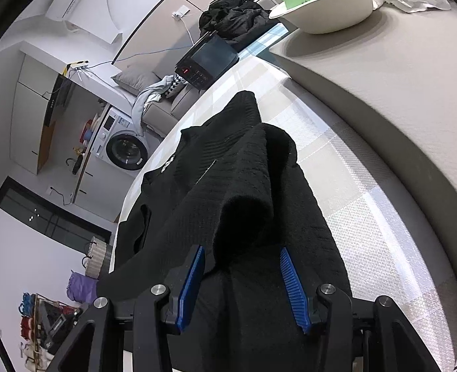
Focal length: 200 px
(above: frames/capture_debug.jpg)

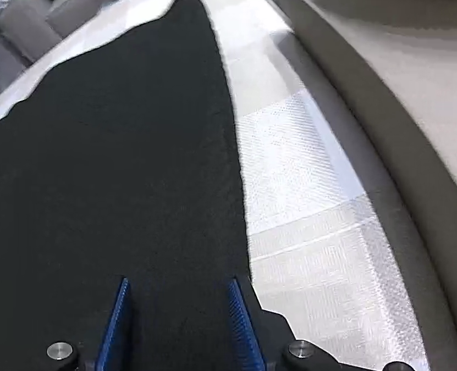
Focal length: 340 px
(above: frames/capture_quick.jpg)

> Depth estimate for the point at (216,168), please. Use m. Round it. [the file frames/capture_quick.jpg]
0.2 m
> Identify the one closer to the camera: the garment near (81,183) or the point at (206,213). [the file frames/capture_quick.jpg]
the point at (206,213)
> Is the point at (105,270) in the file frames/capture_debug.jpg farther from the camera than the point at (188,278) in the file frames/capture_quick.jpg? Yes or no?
yes
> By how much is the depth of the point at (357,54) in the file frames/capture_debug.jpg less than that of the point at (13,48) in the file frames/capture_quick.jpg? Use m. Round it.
1.6 m
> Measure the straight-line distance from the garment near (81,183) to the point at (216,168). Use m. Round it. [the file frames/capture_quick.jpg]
0.1 m
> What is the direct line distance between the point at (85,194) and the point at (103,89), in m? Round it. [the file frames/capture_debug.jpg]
1.9 m
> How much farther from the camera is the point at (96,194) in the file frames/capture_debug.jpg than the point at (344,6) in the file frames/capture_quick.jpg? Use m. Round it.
2.7 m
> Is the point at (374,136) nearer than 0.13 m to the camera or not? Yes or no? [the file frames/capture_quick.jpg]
no
